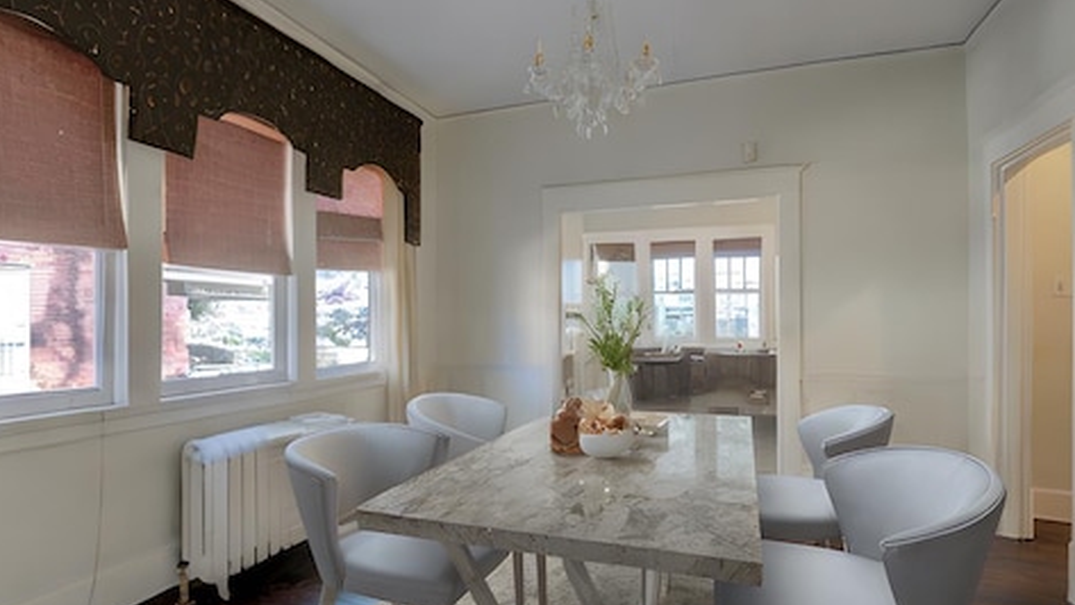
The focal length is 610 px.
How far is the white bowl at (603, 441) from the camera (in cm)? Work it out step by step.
Edges: (579, 444), (634, 441)
Real size: about 17.6 cm
Size in the image = sqrt((634 - 579)^2 + (444 - 441)^2) = 55 px
Depth = focal length * real size / size in the image = 610 * 17.6 / 55 = 195.2 cm
